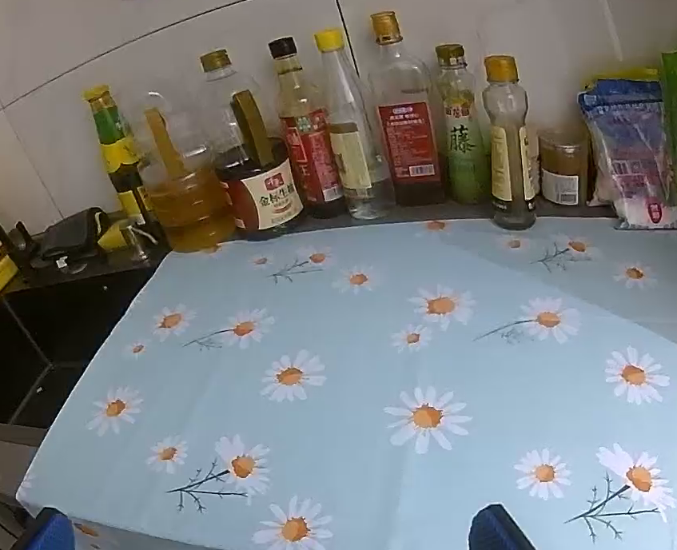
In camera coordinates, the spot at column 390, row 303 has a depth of 49.3 centimetres.
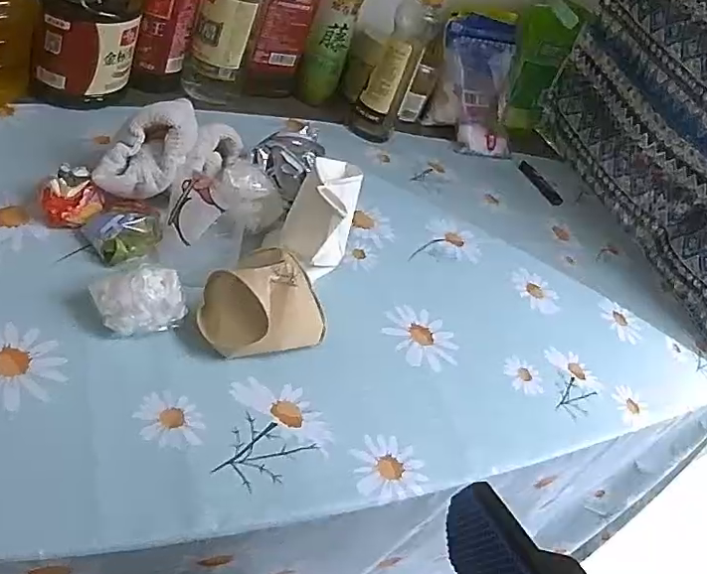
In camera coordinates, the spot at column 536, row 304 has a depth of 59.8 centimetres.
